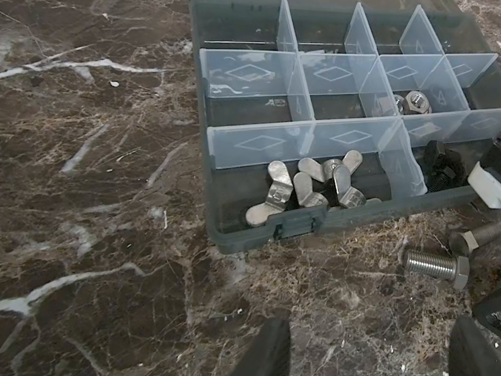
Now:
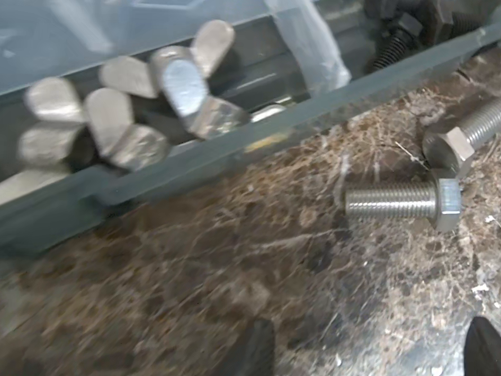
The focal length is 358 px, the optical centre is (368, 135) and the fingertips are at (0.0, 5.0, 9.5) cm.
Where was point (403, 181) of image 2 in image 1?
[437, 255]
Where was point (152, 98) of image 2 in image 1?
[322, 182]
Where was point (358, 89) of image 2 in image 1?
[417, 200]
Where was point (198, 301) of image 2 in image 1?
[324, 292]
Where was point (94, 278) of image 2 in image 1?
[277, 266]
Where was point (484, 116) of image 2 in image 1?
[485, 230]
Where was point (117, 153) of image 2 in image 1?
[306, 204]
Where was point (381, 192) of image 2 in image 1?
[425, 257]
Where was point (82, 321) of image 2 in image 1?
[269, 286]
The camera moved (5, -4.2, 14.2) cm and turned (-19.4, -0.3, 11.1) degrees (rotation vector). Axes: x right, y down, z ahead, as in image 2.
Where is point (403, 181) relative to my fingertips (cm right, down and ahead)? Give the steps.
Same point in image 1: (437, 255)
Lens distortion: small, but non-square pixels can throw off triangulation
Depth: about 17.6 cm
Right of the camera = (x - centre x) * depth / focal length = (403 - 368) * 17.6 / 358 = 1.7 cm
Down from the camera = (y - centre y) * depth / focal length = (181 - 135) * 17.6 / 358 = 2.3 cm
Offset = (right, down, depth) - fingertips = (1.7, 2.3, 17.6) - (0.0, 5.0, 9.5) = (1.7, -2.7, 8.1) cm
Between the fingers? no
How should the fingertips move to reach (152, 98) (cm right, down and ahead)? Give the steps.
Same point in image 1: (322, 182)
Lens distortion: small
Without the rotation = (322, 182) rotated by (19.4, 0.3, -11.1) degrees = (322, 68)
Shift in x = 322 - 152 = 170 px
Pixels from centre = 322 - 368 = -46 px
Depth = (focal length * move right - pixels from centre * move ahead) / shift = (358 * 5 - (-46) * 14.2) / 170 = (1790 - (-653.2)) / 170 = 2443.2 / 170 = 14.4 cm
Right of the camera = (x - centre x) * depth / focal length = (152 - 368) * 14.4 / 358 = -8.7 cm
Down from the camera = (y - centre y) * depth / focal length = (98 - 135) * 14.4 / 358 = -1.5 cm
Offset = (right, down, depth) - fingertips = (-8.7, -1.5, 14.4) - (0.0, 5.0, 9.5) = (-8.7, -6.5, 4.9) cm
Between the fingers? no
